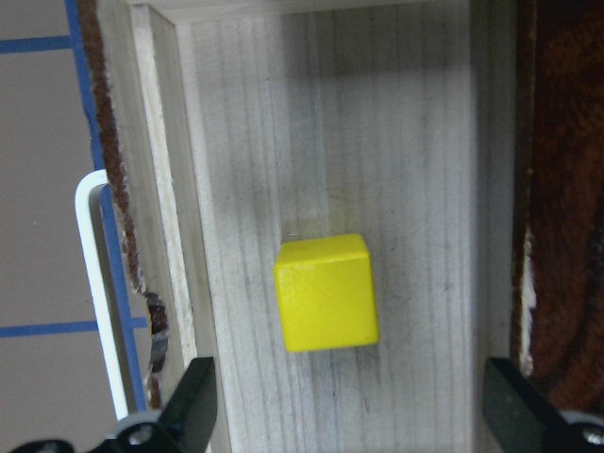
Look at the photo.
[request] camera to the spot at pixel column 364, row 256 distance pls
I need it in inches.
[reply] 8.1in
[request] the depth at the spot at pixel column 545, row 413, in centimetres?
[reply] 10.5cm
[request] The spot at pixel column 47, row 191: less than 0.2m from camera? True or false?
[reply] false
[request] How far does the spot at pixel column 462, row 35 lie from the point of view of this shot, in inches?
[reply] 9.3in
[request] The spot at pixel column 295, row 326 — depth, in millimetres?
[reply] 210mm
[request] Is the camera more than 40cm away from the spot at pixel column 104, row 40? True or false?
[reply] false
